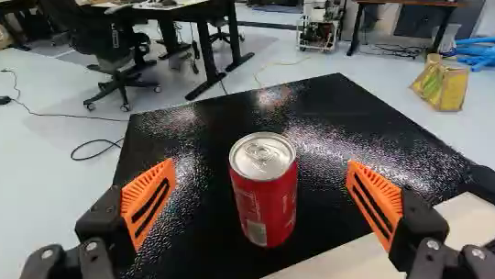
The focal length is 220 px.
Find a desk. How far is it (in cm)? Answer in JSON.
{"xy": [183, 5], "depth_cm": 165.3}
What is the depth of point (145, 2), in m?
1.780
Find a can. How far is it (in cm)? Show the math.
Location: (267, 206)
Edges: (232, 191), (296, 188)
Apparent size = √((296 - 232)² + (191 - 188)²) = 64 px
True size ≈ 5.3 cm
Distance from the camera = focal length × true size / apparent size = 220 × 5.3 / 64 = 18.2 cm
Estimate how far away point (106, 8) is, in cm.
169.2
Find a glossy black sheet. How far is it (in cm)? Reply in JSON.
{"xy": [206, 258], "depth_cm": 21.2}
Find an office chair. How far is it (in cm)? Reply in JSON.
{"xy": [110, 45], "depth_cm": 163.2}
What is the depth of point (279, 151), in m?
0.178
